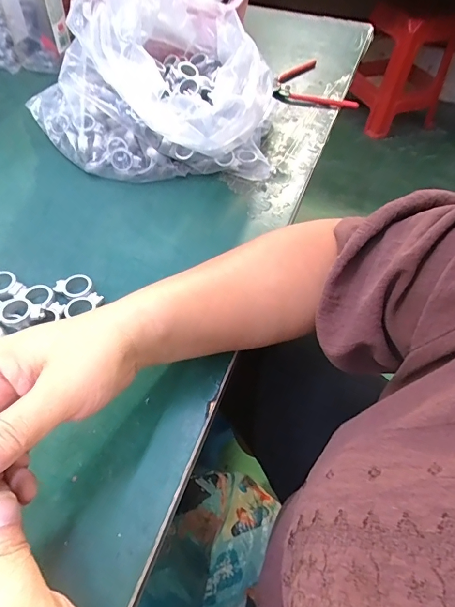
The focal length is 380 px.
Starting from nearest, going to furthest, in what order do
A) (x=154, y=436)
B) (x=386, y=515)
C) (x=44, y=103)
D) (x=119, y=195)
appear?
1. (x=386, y=515)
2. (x=154, y=436)
3. (x=119, y=195)
4. (x=44, y=103)

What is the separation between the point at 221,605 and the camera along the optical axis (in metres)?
0.645

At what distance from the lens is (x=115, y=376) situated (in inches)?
8.08

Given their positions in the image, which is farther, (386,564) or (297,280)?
(297,280)

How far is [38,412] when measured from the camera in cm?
17.7

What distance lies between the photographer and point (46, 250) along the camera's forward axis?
14.84 inches

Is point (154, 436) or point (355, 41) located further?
point (355, 41)

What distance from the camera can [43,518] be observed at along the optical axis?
236mm

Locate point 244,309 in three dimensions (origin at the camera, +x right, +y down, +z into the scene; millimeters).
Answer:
(12, 4, 264)

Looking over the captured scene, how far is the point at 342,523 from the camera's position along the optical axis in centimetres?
20.8

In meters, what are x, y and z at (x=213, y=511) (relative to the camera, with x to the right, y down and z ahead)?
(-0.022, 0.325, 0.591)

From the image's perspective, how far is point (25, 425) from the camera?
17.4 centimetres

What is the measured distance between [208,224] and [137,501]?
0.878 feet

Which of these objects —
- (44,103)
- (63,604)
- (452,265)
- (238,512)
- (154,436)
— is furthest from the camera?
(238,512)

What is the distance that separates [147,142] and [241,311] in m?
0.259

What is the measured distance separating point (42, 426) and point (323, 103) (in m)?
0.547

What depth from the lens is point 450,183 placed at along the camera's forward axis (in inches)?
67.34

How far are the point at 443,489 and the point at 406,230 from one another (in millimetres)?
162

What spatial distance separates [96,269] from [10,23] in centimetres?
46.1

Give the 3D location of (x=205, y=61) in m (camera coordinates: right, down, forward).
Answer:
(-0.027, -0.302, 0.473)

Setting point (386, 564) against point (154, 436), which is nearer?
point (386, 564)

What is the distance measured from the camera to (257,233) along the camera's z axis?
39.9cm

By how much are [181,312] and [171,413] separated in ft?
0.281
